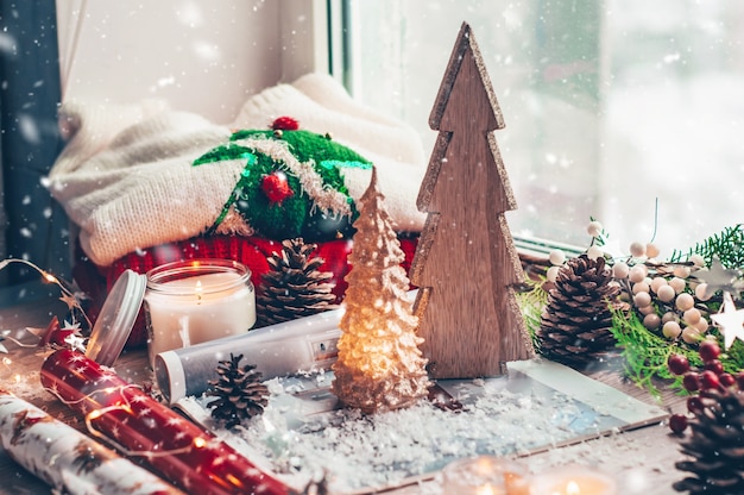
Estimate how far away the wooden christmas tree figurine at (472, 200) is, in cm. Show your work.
Opposite edges: (461, 26), (503, 372)
Actual span ≈ 35.4 cm
Apparent span = √((503 − 461)² + (372 − 26)²) = 349 px
Focal length ≈ 780 px
Distance = focal length × actual span ÷ apparent span = 780 × 35.4 ÷ 349 = 79.1 cm
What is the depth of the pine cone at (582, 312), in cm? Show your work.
Opposite edges: (579, 255), (579, 370)
Actual span ≈ 12.7 cm
Apparent span = 370 − 255 = 115 px
Distance = focal length × actual span ÷ apparent span = 780 × 12.7 ÷ 115 = 86.1 cm
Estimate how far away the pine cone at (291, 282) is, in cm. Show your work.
Opposite edges: (295, 238), (295, 319)
Actual span ≈ 9.8 cm
Apparent span = 319 − 238 = 81 px
Distance = focal length × actual span ÷ apparent span = 780 × 9.8 ÷ 81 = 94.4 cm
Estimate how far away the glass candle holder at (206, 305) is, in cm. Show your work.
Opposite edges: (145, 310), (256, 310)
Actual span ≈ 12.3 cm
Apparent span = 256 − 145 = 111 px
Distance = focal length × actual span ÷ apparent span = 780 × 12.3 ÷ 111 = 86.4 cm
